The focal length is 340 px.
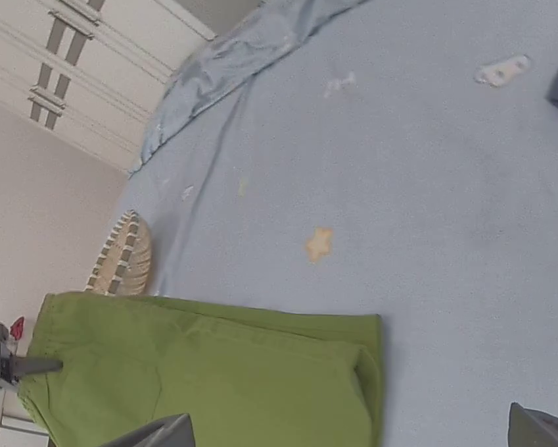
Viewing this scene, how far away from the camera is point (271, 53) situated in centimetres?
69.2

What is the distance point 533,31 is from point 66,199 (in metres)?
3.08

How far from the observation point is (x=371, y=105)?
0.37 m

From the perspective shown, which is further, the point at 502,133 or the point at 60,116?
the point at 60,116

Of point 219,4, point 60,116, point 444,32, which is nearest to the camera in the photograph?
point 444,32

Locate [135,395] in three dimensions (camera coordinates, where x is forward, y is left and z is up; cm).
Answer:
(39.1, 18.8, -21.0)

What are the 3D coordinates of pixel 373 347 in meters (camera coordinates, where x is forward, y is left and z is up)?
(0.220, -0.064, -0.086)

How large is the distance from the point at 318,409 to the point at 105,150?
2.54 metres

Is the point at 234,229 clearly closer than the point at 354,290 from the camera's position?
No

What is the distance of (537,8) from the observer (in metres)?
0.24

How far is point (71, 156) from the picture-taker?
2438 millimetres

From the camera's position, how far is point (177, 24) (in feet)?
4.29

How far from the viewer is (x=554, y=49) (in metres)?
0.21

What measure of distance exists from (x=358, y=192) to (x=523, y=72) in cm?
18.6

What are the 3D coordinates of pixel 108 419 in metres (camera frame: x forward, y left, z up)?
(0.373, 0.223, -0.236)

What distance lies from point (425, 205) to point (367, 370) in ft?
0.44

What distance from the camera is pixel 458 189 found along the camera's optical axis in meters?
0.24

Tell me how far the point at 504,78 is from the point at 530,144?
81mm

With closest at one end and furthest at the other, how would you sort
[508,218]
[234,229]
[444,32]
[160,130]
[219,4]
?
1. [508,218]
2. [444,32]
3. [234,229]
4. [160,130]
5. [219,4]

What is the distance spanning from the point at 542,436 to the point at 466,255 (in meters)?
0.17

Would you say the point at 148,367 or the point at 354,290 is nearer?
the point at 354,290

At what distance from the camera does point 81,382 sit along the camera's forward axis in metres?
0.41

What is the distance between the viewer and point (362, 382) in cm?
21.7
